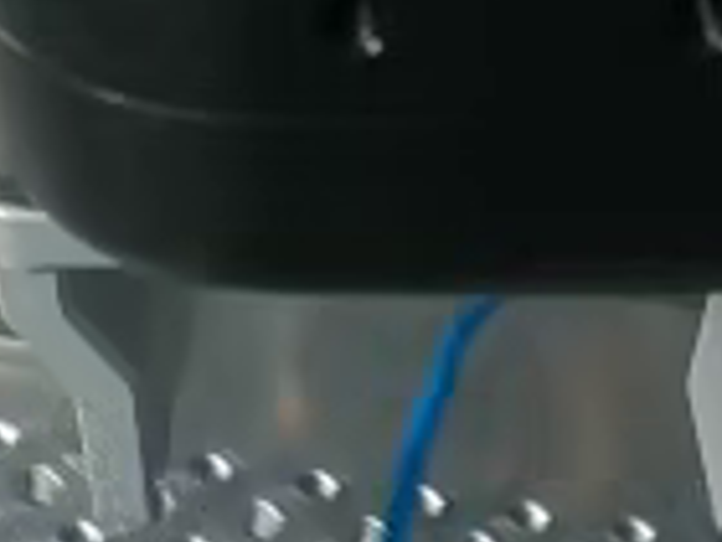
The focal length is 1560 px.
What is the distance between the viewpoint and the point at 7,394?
0.962 ft

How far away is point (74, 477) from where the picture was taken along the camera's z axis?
0.919ft

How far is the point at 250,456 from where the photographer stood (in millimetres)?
290

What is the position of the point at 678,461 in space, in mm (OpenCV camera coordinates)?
(62, 37, 304)

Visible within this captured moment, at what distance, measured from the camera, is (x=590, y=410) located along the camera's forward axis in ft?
1.019

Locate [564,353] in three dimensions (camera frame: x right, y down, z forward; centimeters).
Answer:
(4.2, 1.7, 32.2)

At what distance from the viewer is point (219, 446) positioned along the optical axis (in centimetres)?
29.1

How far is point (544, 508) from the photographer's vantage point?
291mm

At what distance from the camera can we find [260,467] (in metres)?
0.289

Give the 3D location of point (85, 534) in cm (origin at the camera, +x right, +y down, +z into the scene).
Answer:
(-4.9, 4.6, 27.3)

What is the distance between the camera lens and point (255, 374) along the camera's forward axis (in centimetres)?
30.6

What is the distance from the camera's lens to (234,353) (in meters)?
0.310
